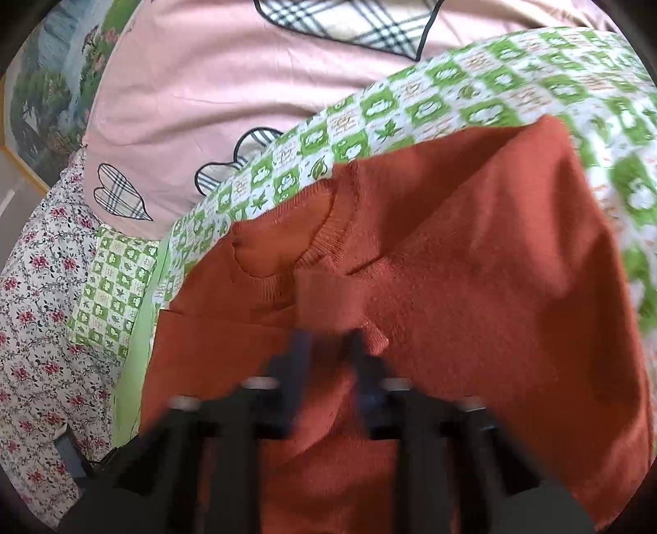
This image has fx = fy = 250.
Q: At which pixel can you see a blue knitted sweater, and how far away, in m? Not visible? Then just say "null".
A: null
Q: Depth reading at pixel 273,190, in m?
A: 0.274
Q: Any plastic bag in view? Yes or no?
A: No
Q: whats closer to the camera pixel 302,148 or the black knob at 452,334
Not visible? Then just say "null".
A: null
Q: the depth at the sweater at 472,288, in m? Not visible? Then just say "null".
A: 0.114
